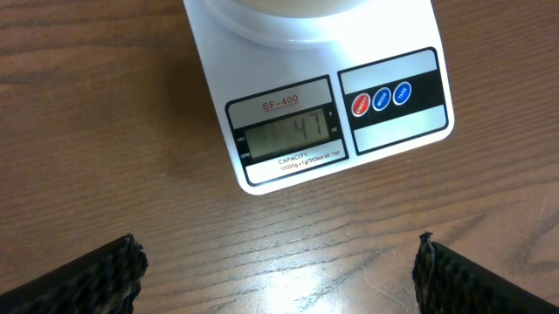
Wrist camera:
### Compute the displacement from the fingertips to the scale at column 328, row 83 in the end-effector frame. A rough figure will do. Write numbers in words.
Right by three centimetres / up by four centimetres / forward by eleven centimetres

